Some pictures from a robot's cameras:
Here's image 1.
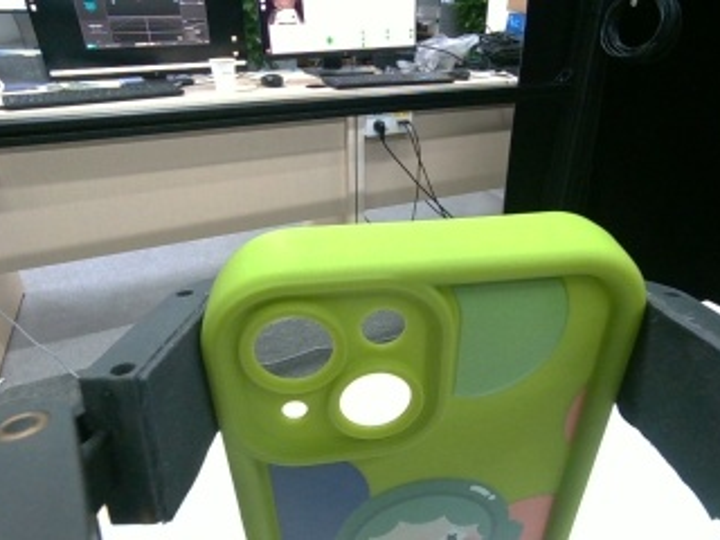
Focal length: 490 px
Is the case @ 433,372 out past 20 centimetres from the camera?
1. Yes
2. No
2
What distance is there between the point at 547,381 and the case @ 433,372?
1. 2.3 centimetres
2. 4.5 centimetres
1
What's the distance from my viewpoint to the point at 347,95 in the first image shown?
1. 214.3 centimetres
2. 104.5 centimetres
2
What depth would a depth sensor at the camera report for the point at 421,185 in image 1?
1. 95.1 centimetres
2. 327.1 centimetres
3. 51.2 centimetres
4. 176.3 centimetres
4
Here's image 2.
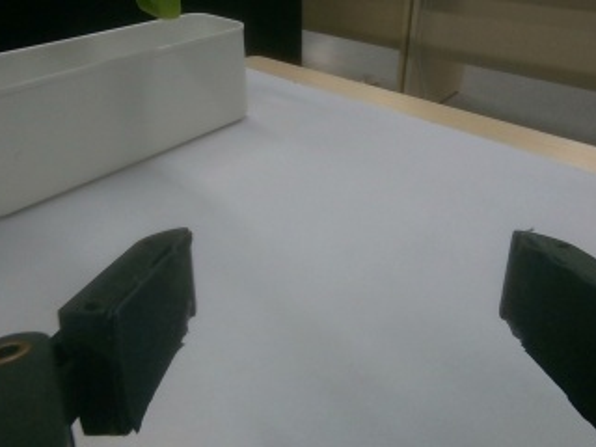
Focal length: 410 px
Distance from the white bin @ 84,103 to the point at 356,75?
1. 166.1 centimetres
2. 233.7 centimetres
2
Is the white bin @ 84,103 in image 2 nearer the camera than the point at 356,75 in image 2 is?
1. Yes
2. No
1
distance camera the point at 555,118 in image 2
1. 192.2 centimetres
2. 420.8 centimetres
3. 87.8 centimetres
1
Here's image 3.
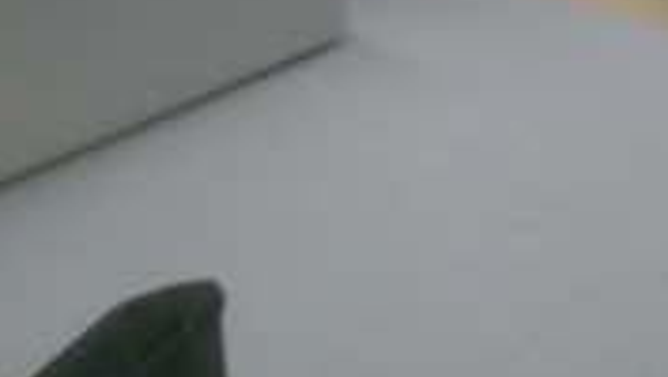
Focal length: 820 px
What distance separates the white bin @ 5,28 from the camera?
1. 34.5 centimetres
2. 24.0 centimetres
1
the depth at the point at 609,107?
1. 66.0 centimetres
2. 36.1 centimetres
2
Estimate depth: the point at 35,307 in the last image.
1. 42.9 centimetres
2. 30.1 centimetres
2
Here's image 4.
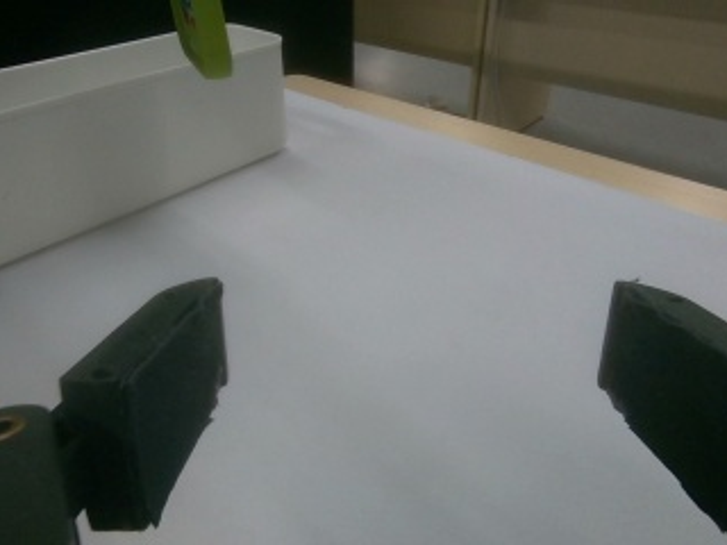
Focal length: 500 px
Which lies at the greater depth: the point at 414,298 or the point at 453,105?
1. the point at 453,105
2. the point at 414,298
1
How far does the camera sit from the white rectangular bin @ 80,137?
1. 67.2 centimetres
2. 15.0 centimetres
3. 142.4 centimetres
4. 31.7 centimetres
4
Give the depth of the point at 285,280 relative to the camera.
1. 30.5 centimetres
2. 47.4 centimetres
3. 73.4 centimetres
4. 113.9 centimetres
1
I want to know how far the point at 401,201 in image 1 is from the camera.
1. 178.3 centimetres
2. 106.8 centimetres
1
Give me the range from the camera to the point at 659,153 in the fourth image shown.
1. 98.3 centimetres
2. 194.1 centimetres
2
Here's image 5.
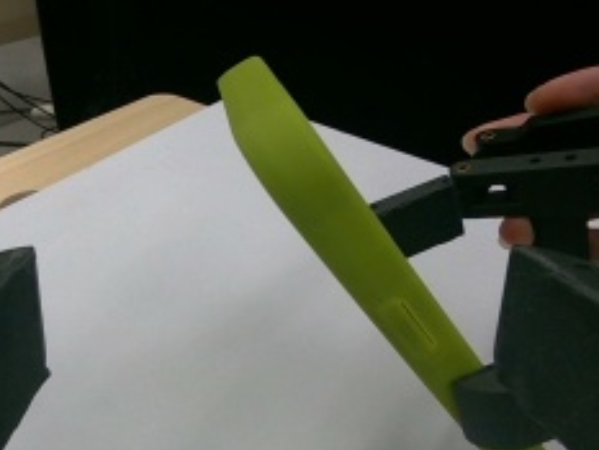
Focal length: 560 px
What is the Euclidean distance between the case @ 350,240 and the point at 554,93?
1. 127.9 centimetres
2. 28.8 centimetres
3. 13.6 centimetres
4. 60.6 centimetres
3
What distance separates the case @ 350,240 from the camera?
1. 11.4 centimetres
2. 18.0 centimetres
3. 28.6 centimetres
1
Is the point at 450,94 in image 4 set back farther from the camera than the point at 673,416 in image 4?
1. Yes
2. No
1
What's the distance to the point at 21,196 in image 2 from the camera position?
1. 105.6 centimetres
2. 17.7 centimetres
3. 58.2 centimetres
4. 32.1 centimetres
4
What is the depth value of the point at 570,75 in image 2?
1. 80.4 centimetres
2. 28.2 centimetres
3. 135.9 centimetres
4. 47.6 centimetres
3
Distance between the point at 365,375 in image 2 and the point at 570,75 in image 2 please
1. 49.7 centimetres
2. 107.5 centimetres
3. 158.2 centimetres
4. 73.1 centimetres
3
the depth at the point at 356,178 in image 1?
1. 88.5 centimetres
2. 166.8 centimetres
2
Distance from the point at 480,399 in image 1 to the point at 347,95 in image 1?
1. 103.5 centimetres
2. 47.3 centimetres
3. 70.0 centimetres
1
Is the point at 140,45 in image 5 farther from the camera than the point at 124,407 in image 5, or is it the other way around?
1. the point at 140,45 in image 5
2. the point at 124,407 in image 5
1
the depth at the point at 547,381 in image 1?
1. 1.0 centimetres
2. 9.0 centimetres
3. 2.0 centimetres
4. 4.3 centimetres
2
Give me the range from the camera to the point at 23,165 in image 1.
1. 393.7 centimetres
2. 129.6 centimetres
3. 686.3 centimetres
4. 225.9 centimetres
2
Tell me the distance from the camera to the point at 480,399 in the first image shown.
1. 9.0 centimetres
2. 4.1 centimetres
1
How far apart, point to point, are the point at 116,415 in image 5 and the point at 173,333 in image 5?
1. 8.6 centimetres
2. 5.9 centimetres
2
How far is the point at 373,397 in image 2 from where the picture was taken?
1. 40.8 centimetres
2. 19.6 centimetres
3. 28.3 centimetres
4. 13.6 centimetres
2
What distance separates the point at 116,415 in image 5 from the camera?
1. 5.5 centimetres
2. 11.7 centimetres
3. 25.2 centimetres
3
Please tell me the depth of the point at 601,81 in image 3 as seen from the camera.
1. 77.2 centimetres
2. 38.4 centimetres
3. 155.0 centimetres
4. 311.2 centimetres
2
